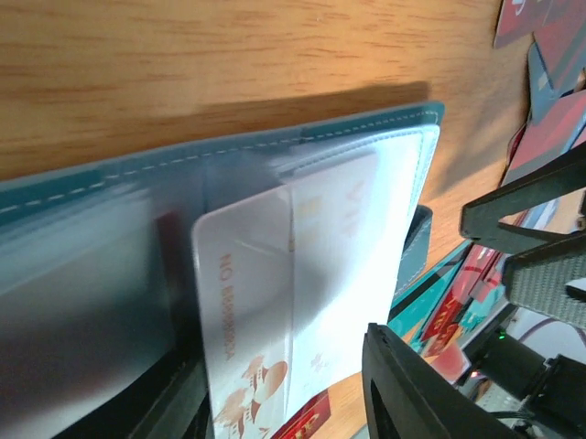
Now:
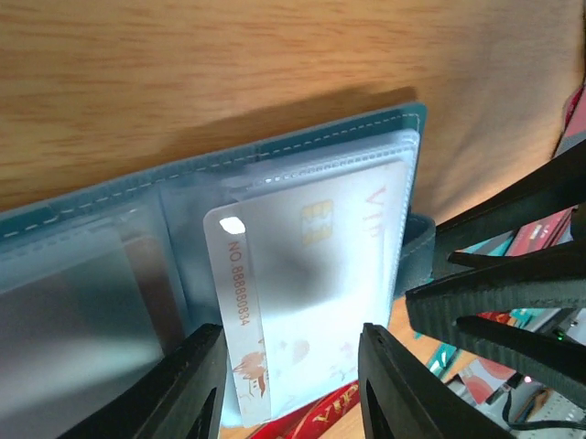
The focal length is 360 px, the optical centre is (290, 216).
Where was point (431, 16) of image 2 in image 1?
[392, 83]
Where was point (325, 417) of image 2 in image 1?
out of view
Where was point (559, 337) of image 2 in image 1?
[501, 335]
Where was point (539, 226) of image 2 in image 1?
[485, 248]
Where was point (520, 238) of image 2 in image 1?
[470, 258]
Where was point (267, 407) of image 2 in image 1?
out of view
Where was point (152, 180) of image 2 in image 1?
moved
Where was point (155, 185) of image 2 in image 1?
moved
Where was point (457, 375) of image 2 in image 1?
hidden
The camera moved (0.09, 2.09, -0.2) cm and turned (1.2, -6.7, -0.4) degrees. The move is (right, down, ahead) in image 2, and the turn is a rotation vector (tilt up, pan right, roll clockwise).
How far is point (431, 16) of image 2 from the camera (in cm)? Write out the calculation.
In image 1: (392, 83)
Lens distortion: small
Without the rotation = (392, 83) rotated by (-1.2, 6.7, 0.4) degrees = (439, 87)
Shift in y = 87 - 16 = 71 px
Pixels from centre = 87 - 216 = -129 px
Depth = (focal length × move down - pixels from centre × move ahead) / shift = (360 × 2.09 - (-129) × (-0.2)) / 71 = (752.4 - 25.8) / 71 = 726.6 / 71 = 10.2 cm
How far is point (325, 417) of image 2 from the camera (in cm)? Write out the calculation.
In image 1: out of view, so can't triangulate
Estimated depth ≈ 18.5 cm
